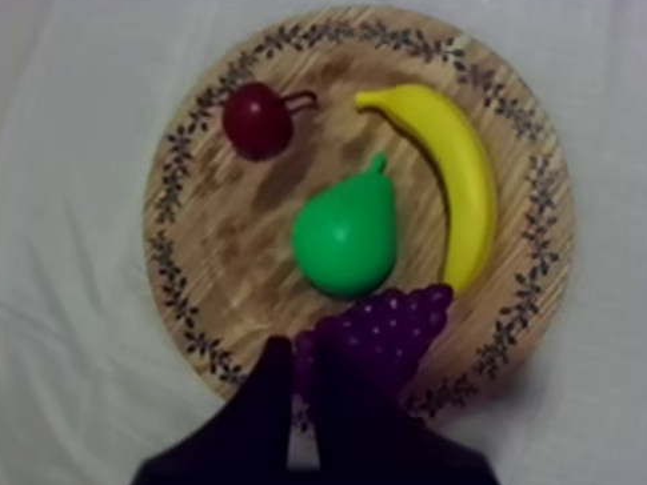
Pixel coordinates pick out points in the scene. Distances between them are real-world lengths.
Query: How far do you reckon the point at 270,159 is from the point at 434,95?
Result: Approximately 13.7cm
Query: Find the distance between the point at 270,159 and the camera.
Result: Approximately 39.8cm
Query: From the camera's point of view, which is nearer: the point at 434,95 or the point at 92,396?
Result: The point at 434,95
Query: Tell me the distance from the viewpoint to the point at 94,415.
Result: Approximately 43.0cm
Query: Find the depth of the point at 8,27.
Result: Approximately 44.6cm
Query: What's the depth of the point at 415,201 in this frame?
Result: Approximately 36.7cm
